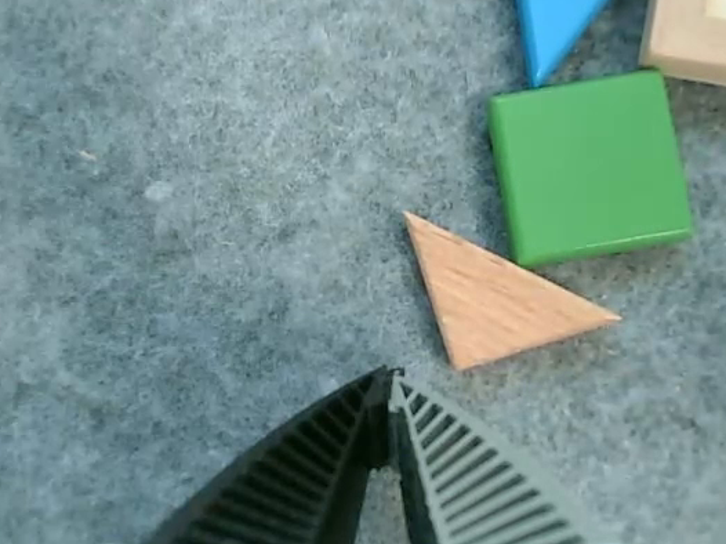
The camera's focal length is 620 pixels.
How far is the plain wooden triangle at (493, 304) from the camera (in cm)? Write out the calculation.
True size: about 2.4 cm
Opposite edges: (461, 369), (513, 264)
Apparent size = sqrt((513 - 461)^2 + (369 - 264)^2) = 117 px
Distance from the camera = focal length * true size / apparent size = 620 * 2.4 / 117 = 12.7 cm
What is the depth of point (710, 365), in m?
0.131
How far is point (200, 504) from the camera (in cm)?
8.8
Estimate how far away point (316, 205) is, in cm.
13.8
